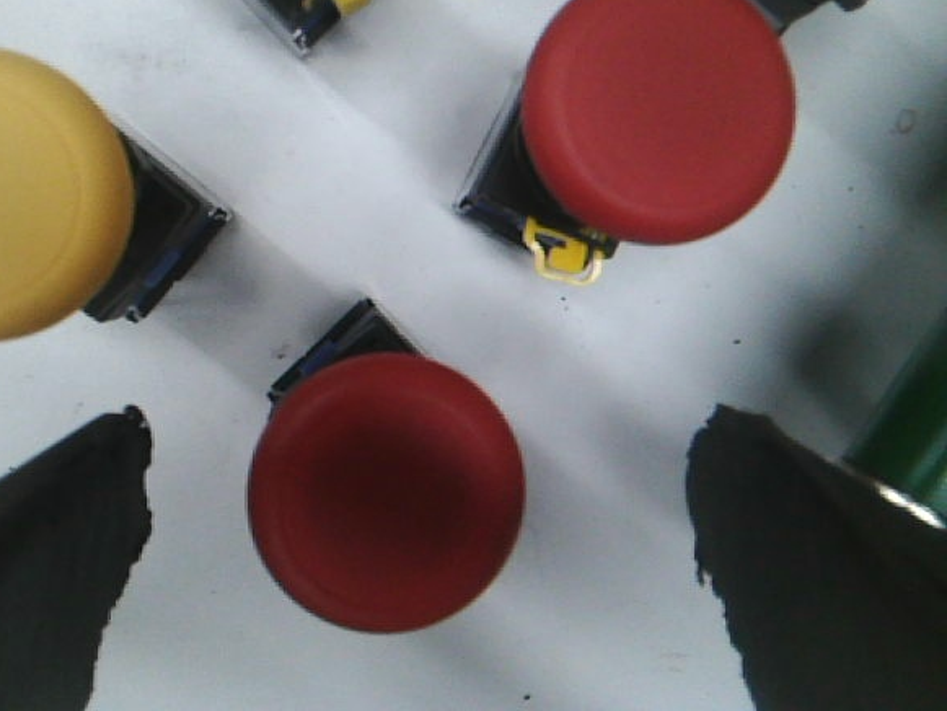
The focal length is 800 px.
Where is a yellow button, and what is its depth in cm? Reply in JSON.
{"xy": [18, 176], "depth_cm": 10.2}
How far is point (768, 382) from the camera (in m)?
0.19
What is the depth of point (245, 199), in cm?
17.8
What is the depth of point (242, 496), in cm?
18.1
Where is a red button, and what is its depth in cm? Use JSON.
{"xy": [659, 92], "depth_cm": 10.8}
